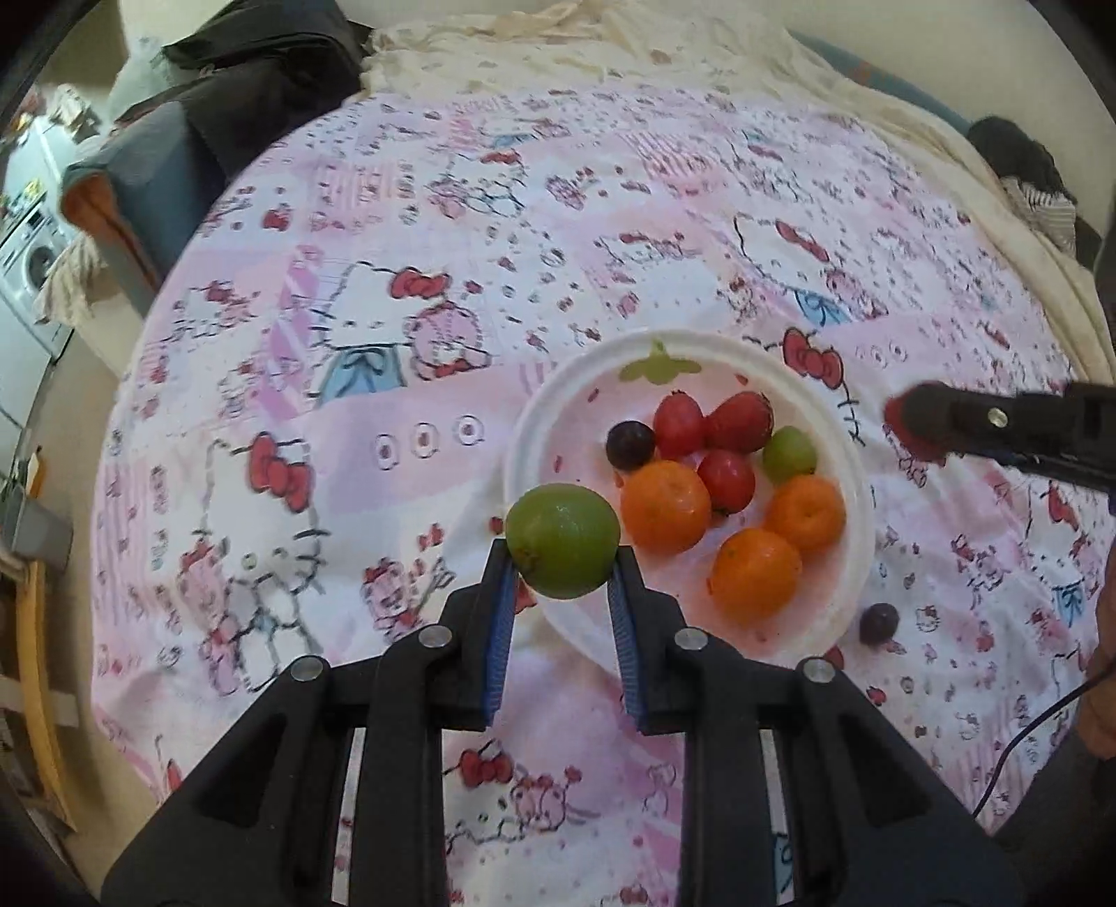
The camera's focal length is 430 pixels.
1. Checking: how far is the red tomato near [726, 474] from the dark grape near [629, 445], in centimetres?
5.0
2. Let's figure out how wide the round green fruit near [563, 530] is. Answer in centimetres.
3.0
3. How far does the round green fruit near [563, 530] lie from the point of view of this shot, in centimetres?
10.7
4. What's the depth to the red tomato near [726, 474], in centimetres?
19.9
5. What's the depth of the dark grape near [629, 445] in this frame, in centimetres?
20.9
